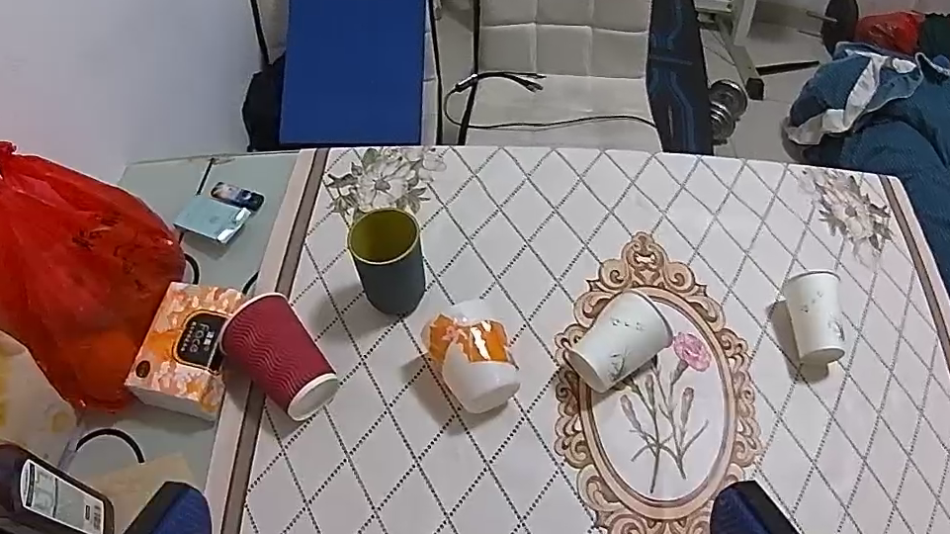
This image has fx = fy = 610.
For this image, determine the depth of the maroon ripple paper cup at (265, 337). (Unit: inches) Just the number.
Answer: 22.4
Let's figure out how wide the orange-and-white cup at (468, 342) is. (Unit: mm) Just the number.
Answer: 73
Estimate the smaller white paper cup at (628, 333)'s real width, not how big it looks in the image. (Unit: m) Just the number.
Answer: 0.065
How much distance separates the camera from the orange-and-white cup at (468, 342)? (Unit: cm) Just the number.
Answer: 56.2
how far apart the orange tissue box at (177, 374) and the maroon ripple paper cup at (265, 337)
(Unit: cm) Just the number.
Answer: 10.8
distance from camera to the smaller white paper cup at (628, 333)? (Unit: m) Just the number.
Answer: 0.567
